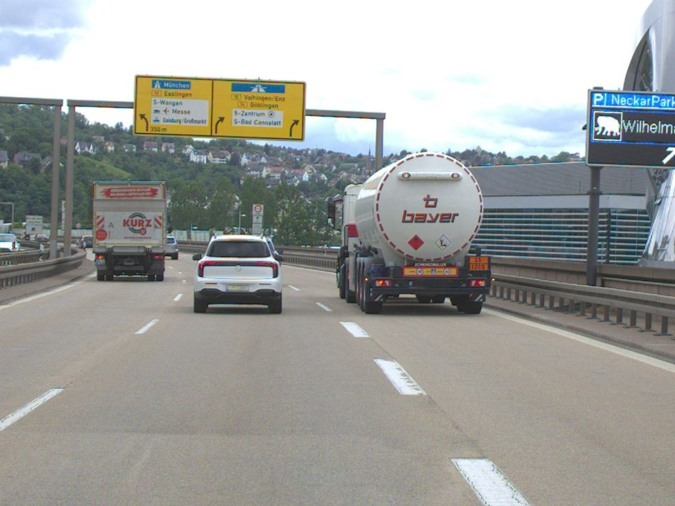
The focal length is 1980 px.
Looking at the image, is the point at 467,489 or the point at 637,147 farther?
the point at 637,147

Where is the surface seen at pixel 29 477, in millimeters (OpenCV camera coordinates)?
(-1957, 1418, 12596)

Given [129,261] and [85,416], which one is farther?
[129,261]

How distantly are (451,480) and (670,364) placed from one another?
12.6m

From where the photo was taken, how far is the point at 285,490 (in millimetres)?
12185

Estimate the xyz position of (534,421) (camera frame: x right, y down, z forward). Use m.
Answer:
(1.69, 1.43, 16.96)

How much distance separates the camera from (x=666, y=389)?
2063 cm

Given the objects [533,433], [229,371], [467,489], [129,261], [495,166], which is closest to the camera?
[467,489]

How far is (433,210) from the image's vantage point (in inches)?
1582

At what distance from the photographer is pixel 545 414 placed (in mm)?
17621

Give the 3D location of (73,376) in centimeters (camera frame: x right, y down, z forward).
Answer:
(-287, 133, 2154)

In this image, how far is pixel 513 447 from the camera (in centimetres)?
1476

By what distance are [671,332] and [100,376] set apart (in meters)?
12.2

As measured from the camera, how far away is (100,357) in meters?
24.9

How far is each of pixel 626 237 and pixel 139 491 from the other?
1213 inches

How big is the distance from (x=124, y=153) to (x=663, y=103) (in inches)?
1215

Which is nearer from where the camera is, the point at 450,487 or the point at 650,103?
the point at 450,487

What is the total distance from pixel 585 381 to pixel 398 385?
222 centimetres

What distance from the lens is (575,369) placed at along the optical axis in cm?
2375

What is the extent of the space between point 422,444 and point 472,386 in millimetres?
5815

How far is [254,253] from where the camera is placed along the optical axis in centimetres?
4066

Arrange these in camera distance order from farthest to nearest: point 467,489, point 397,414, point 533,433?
point 397,414, point 533,433, point 467,489

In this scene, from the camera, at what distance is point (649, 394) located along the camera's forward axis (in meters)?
19.7
